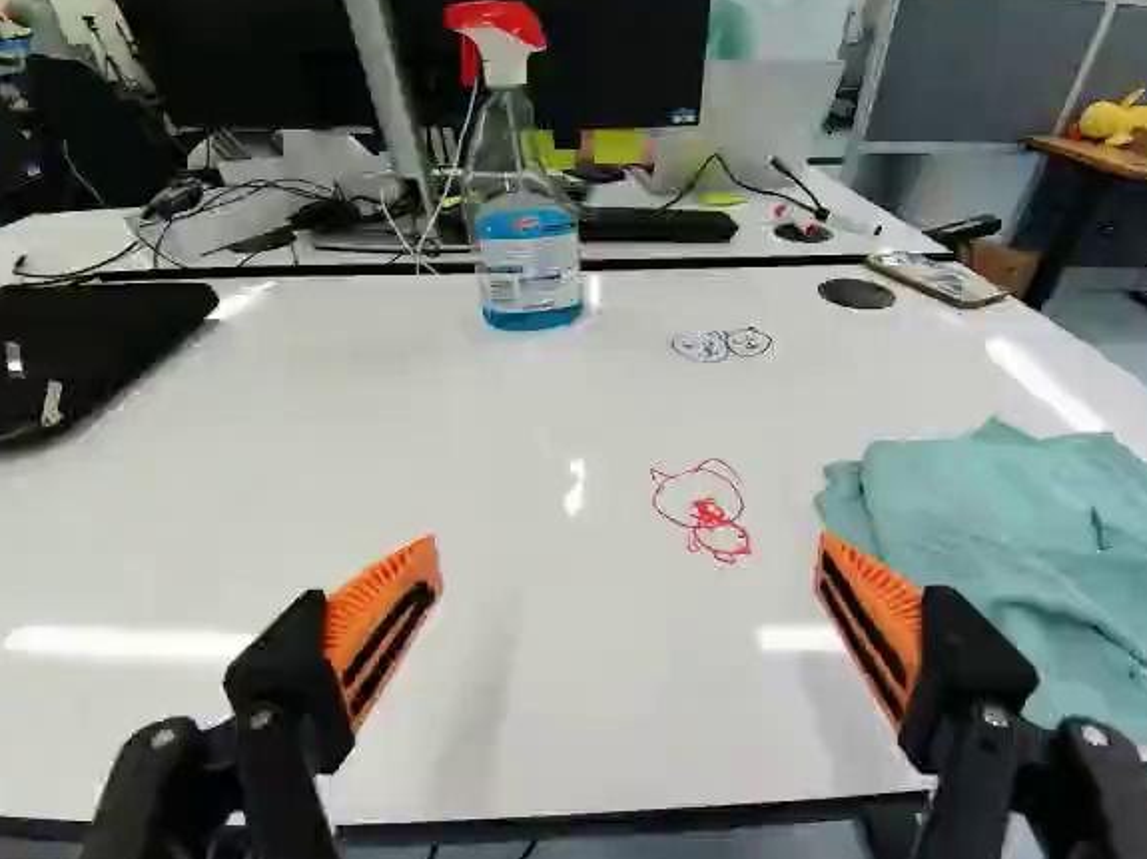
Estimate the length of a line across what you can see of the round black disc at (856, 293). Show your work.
Real span ≈ 9.1 cm
Edges: (818, 293), (892, 293)
Span in pixels = 892 − 818 = 74 px
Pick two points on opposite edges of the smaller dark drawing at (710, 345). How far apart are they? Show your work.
Real span ≈ 10.4 cm
Edges: (675, 350), (770, 339)
Span in pixels = √((770 − 675)² + (350 − 339)²) = 96 px
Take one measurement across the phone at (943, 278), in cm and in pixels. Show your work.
Real span ≈ 16.7 cm
Edges: (879, 251), (998, 302)
Span in pixels = √((998 − 879)² + (302 − 251)²) = 129 px
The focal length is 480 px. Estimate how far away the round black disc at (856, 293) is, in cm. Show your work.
Distance = focal length × real span ÷ span in pixels = 480 × 9.1 ÷ 74 = 59.0 cm
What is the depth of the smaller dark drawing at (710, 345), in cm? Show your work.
Distance = focal length × real span ÷ span in pixels = 480 × 10.4 ÷ 96 = 52.0 cm
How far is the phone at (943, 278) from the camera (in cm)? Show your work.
Distance = focal length × real span ÷ span in pixels = 480 × 16.7 ÷ 129 = 62.1 cm
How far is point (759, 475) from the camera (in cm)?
34.2
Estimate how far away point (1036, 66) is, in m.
1.717
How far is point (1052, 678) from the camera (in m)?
0.211
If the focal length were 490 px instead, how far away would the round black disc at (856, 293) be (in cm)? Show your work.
Distance = focal length × real span ÷ span in pixels = 490 × 9.1 ÷ 74 = 60.3 cm
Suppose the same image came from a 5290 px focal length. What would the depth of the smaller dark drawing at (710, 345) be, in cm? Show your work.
Distance = focal length × real span ÷ span in pixels = 5290 × 10.4 ÷ 96 = 573.1 cm
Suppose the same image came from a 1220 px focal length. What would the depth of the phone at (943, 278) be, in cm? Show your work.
Distance = focal length × real span ÷ span in pixels = 1220 × 16.7 ÷ 129 = 157.9 cm
